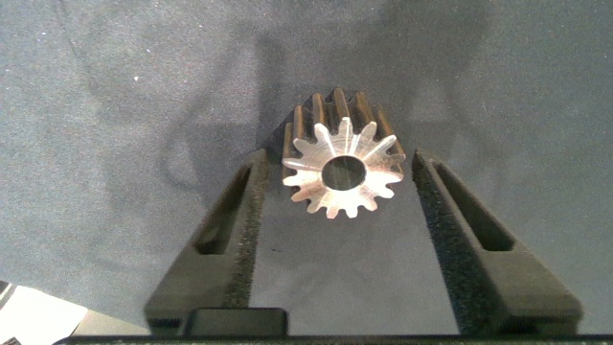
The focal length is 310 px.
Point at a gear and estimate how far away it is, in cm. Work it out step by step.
Position in the image: (343, 153)
Endpoints: (283, 153), (403, 153)
Apparent size = 403 - 283 = 120 px
True size ≈ 3.9 cm
Depth = focal length × true size / apparent size = 310 × 3.9 / 120 = 10.1 cm
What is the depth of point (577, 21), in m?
0.105
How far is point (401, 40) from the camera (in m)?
0.107
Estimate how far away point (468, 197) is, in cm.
9.5
